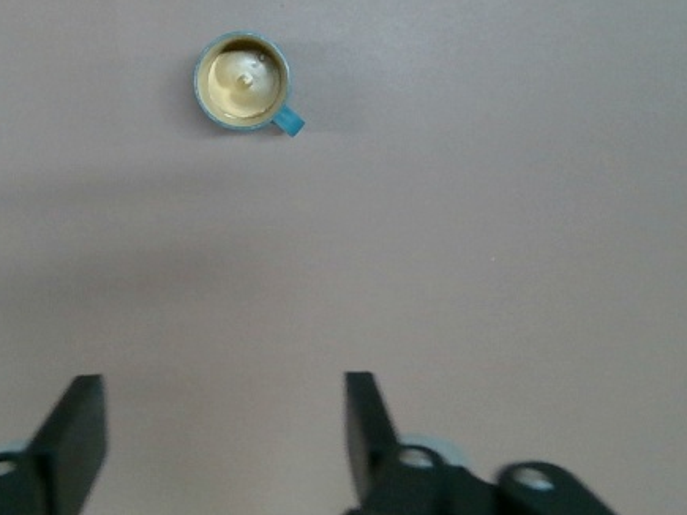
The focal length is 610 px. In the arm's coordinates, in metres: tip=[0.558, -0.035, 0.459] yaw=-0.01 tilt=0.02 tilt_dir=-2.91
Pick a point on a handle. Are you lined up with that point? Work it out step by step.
Handle: pixel (286, 119)
Where the gripper would land: (258, 180)
Gap right in the picture ≈ 0.028 m
Gap up in the picture ≈ 0.062 m
Picture right, in the arm's axes = (cos(yaw), sin(yaw)) = (cos(-0.01), sin(-0.01)) = (1.000, -0.010)
Picture up, in the arm's axes = (-sin(yaw), cos(yaw)) = (0.010, 1.000)
Move = gap right × picture right + gap up × picture up = 0.028 × (1.000, -0.010) + 0.062 × (0.010, 1.000) = (0.029, 0.062) m
Target = tip + move = (0.558, -0.035) + (0.029, 0.062) = (0.587, 0.027) m
Distance to move = √(0.029² + 0.062²) = 0.068 m
Lined up (within 0.02 m)? 0.068 ≥ 0.02, so no
